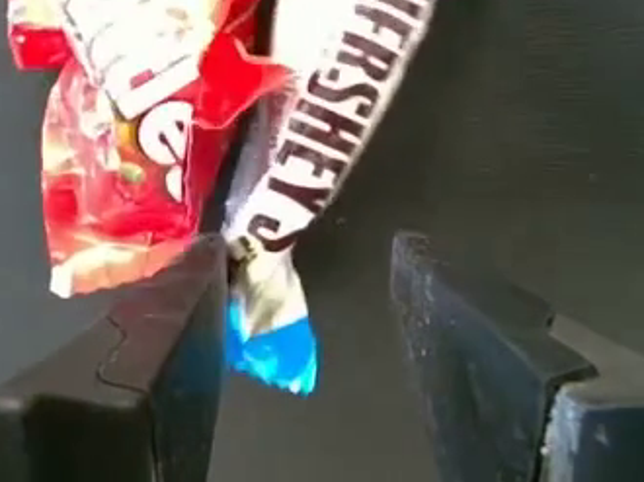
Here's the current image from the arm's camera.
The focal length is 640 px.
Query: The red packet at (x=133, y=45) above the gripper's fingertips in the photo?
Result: yes
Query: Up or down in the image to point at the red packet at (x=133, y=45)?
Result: up
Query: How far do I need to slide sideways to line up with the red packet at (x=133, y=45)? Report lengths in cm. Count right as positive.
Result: -3.1
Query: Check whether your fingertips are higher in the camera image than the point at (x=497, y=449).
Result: yes
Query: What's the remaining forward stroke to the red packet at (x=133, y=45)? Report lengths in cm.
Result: 1.0
